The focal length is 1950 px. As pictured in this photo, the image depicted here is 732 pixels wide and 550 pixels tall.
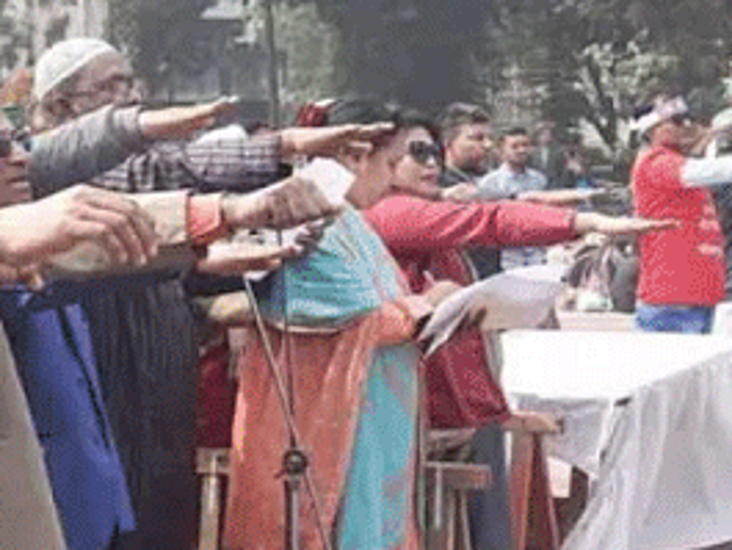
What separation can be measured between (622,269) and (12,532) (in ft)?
42.0

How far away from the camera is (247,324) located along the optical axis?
422 centimetres

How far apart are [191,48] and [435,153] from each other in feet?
101

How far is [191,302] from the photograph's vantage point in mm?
4156

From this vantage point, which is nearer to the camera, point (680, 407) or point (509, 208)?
point (509, 208)

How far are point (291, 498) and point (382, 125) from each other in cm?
95

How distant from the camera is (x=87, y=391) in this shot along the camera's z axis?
3.35m

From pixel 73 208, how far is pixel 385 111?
2.64 meters

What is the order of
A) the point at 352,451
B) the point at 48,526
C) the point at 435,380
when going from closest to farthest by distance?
the point at 48,526 < the point at 352,451 < the point at 435,380

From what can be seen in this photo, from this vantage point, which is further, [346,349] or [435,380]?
[435,380]

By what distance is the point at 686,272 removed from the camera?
836cm

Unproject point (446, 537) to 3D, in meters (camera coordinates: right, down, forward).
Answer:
(0.18, 0.59, 4.44)

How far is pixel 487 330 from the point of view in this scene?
464 cm

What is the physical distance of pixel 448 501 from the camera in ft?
14.6

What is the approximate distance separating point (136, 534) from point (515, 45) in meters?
28.1

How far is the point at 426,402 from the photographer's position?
457 cm

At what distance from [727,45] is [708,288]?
56.3ft

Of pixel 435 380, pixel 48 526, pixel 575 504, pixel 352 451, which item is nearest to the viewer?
pixel 48 526

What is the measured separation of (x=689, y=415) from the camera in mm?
6723

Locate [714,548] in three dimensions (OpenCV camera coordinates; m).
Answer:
(1.23, 0.97, 7.07)

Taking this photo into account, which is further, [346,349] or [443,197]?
[443,197]

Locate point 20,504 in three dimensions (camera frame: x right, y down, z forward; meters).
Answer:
(-0.45, 0.30, 2.55)

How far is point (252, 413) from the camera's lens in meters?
4.04
